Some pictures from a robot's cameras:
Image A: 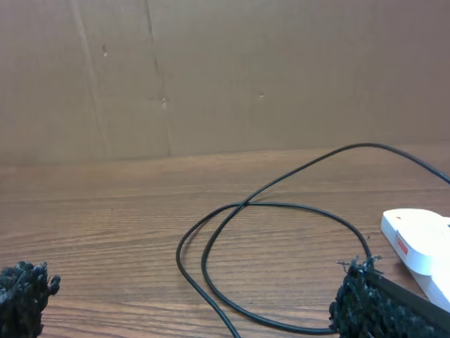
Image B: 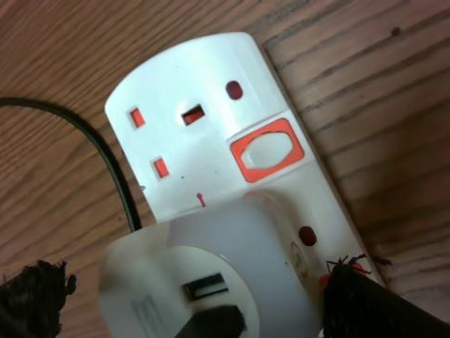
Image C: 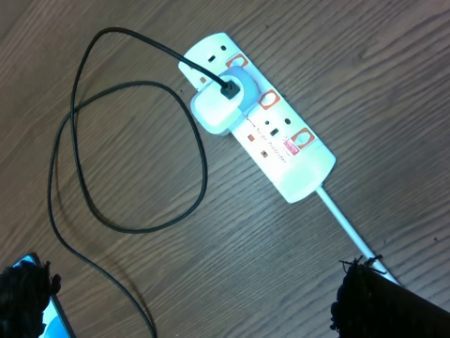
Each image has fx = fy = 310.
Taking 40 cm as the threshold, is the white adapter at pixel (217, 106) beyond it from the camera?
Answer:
no
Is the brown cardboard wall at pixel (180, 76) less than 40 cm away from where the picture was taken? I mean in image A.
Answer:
no
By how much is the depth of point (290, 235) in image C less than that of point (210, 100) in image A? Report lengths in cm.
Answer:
25.6 cm
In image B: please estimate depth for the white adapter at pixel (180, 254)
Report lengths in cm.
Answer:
8.0 cm
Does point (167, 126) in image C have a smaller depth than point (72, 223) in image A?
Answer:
yes
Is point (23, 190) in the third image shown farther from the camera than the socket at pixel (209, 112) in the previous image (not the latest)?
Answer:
yes
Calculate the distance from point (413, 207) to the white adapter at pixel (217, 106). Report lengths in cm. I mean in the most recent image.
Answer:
21.8 cm
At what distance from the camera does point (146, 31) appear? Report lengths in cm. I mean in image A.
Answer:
55.4 cm
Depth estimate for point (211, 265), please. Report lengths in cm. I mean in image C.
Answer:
36.8 cm
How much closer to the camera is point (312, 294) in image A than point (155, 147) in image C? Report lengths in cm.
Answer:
7.3 cm
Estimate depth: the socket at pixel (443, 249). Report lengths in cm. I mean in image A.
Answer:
28.4 cm
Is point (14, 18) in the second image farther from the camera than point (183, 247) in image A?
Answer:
no
